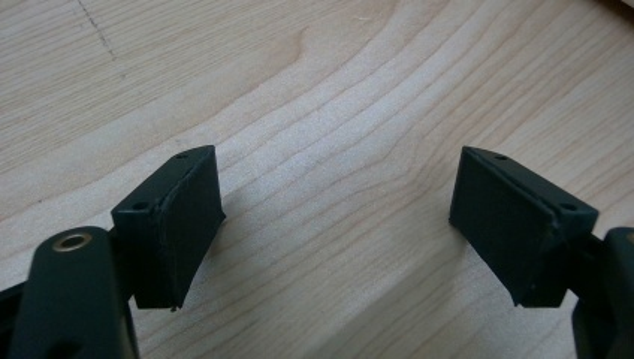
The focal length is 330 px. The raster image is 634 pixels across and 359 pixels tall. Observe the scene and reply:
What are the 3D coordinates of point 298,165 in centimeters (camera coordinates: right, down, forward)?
(-0.7, -0.5, 11.4)

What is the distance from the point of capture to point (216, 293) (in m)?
0.10

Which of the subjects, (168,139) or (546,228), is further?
(168,139)

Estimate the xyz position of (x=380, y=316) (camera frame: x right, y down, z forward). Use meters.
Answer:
(0.018, 0.040, 0.094)

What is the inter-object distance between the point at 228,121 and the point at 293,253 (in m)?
0.06

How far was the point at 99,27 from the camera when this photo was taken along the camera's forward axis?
0.14 m

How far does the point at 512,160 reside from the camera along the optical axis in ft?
0.27

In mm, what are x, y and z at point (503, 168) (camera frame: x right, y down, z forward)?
(45, -3, 79)

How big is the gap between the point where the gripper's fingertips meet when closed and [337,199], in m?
0.01

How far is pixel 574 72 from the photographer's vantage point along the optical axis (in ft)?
0.43

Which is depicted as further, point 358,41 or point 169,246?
point 358,41

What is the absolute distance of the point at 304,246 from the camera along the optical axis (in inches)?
4.04

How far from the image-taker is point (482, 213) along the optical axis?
0.08m

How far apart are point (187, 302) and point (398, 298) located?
2.47 inches

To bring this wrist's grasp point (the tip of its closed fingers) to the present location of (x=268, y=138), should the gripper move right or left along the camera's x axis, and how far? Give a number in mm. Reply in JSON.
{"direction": "left", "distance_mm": 22}

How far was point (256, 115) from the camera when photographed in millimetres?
122

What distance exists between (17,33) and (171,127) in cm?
8.5

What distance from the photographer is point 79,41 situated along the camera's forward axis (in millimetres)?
135

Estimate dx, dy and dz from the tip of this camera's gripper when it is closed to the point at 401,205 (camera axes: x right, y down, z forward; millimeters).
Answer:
(23, 13, 0)

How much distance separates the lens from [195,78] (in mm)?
128

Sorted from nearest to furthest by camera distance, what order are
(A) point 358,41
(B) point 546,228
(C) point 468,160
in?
(B) point 546,228 < (C) point 468,160 < (A) point 358,41

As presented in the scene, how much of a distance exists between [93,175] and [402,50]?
0.417 ft

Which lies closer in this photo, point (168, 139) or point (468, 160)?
point (468, 160)

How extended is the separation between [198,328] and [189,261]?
2.7 centimetres

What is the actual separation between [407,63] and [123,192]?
0.12m

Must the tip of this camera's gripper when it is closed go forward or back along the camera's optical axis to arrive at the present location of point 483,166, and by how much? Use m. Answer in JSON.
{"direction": "back", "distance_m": 0.026}

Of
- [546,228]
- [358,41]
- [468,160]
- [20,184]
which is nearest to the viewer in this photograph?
[546,228]
